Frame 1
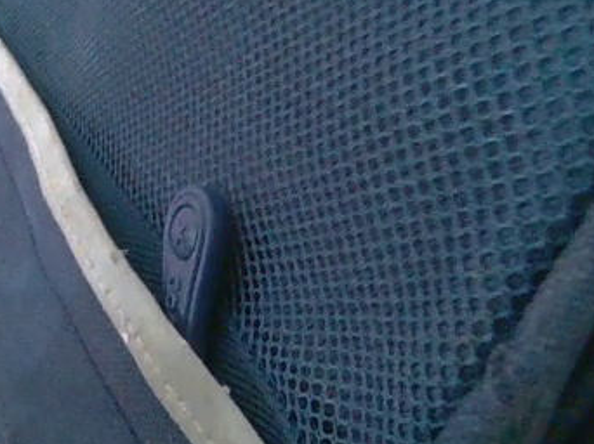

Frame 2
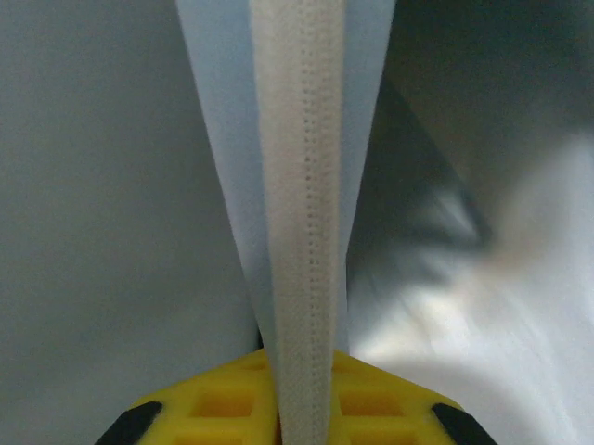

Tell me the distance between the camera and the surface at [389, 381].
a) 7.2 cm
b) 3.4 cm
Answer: a
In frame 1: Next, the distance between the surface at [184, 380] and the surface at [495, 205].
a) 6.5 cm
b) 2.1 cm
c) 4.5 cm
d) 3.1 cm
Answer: c
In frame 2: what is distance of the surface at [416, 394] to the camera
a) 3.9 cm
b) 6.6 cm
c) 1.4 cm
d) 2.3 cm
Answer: b
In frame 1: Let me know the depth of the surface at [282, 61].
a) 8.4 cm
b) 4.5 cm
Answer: a
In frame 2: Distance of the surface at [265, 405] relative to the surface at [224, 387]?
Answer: 1.2 cm
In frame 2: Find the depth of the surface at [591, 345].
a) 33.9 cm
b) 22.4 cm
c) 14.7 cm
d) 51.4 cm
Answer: c
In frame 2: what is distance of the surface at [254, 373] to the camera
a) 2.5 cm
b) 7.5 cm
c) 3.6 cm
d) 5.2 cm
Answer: b
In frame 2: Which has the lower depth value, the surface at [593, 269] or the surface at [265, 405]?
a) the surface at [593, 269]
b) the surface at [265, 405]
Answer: b
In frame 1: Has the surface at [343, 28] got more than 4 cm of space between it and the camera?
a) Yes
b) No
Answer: a
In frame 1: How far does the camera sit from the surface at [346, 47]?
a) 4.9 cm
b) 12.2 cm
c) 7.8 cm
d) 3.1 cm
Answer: c
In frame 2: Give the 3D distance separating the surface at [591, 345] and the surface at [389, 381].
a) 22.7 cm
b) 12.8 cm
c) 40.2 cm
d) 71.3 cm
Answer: b
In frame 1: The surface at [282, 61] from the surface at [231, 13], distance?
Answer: 1.3 cm
